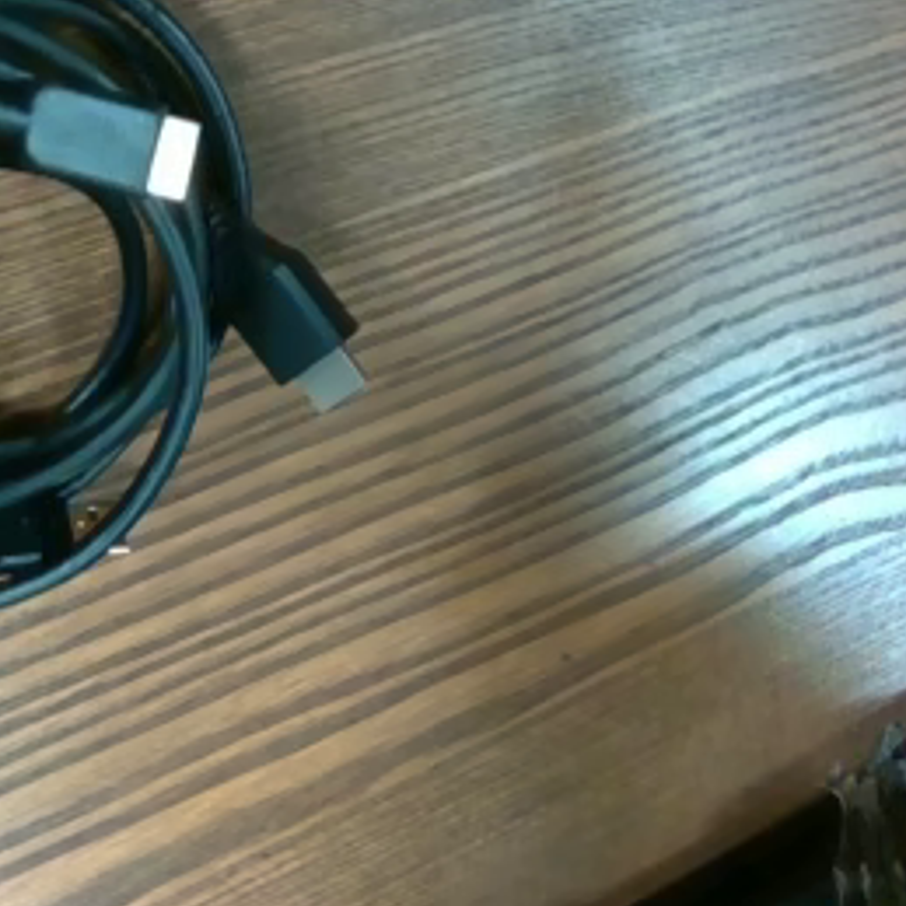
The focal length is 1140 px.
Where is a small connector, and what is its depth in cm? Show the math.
Pixel: (295, 323)
Edge pixels: (248, 264), (350, 397)
Span in the image = sqrt((350 - 248)^2 + (397 - 264)^2) = 168 px
True span: about 3.6 cm
Depth = focal length * true span / span in the image = 1140 * 3.6 / 168 = 24.4 cm
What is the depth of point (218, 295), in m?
0.233
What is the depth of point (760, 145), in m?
0.300
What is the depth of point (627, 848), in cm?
34.6
